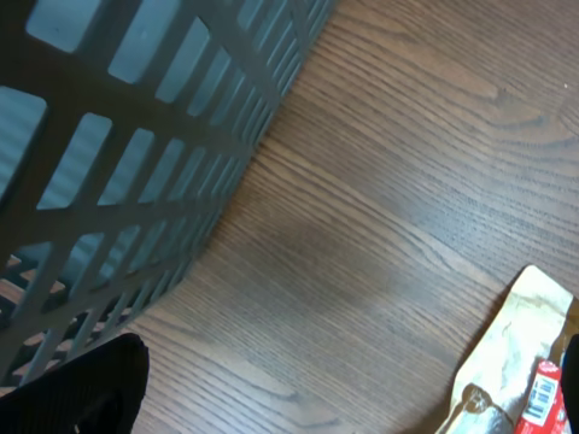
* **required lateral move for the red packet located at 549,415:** Right.
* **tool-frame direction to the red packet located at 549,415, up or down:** Down.
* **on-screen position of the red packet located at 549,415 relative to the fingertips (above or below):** Below.
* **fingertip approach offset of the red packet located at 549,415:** 117mm.
